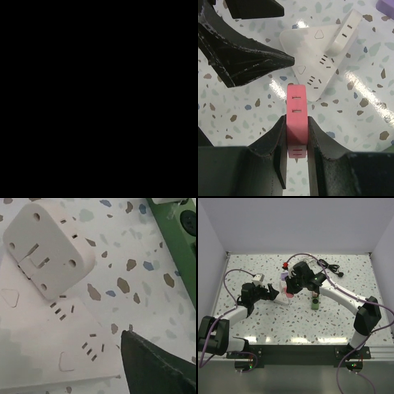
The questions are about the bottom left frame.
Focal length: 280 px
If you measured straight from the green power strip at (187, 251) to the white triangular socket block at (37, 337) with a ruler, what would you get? 23cm.
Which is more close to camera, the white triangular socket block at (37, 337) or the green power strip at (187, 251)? The white triangular socket block.
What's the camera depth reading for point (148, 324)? 32cm.
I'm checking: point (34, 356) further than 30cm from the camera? No.
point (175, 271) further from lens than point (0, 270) Yes.
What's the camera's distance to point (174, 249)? 37cm.
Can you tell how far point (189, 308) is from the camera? 36cm.
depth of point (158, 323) 33cm.
